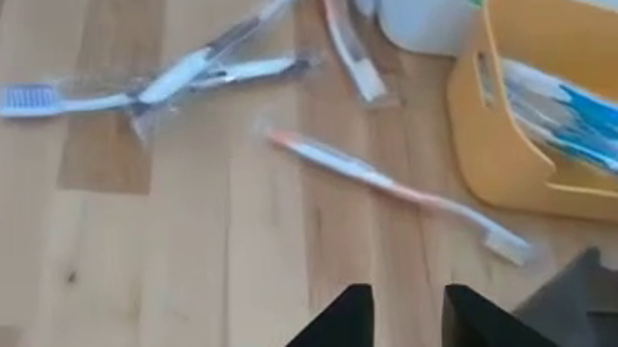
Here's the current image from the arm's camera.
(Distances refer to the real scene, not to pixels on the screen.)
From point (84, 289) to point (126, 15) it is 182 millimeters.
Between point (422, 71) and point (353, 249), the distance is 163 millimeters.
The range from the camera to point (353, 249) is 347 millimeters.
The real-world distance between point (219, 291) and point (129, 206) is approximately 67 millimeters.
